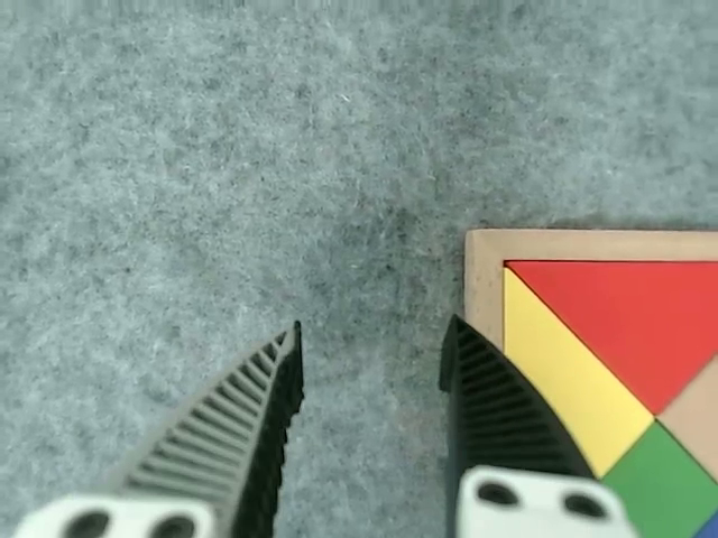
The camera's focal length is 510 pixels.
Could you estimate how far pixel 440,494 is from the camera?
15.3 centimeters.
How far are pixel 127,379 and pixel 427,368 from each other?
8.9 centimeters.
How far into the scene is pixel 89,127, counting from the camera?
15.3 centimeters.
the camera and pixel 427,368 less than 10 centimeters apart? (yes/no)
No.
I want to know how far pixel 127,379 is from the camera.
15.0 centimeters.
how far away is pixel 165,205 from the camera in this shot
15.3 centimeters.
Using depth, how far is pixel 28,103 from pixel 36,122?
0.6 centimeters.
